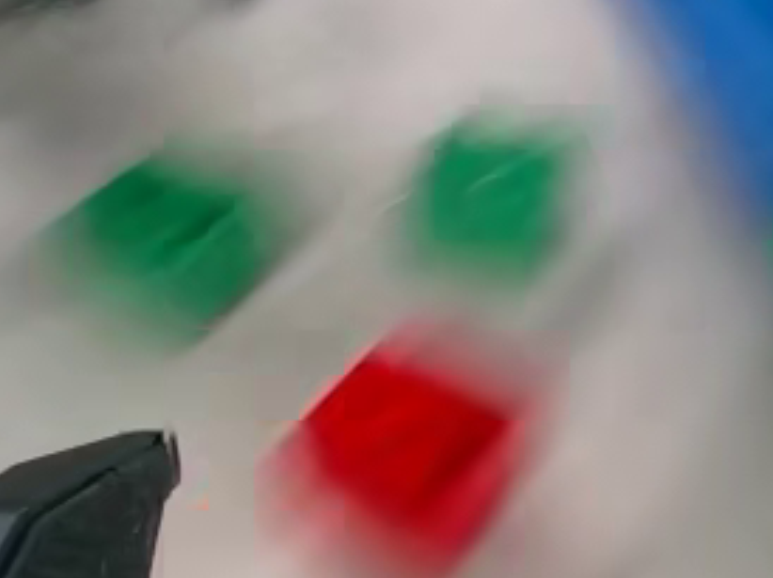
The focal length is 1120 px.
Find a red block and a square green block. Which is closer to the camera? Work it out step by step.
Red block: pixel (407, 452), depth ≈ 19.1 cm
Square green block: pixel (489, 207), depth ≈ 25.3 cm
Depths: 19.1 < 25.3
Answer: red block
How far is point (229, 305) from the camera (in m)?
0.253
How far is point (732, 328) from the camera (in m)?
0.248
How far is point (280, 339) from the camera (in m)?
0.248
